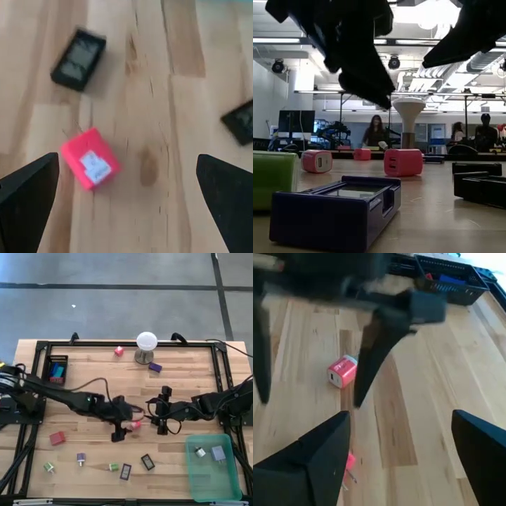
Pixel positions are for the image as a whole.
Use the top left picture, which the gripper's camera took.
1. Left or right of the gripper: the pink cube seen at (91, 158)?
Left.
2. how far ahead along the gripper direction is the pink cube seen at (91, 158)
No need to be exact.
0.06 m.
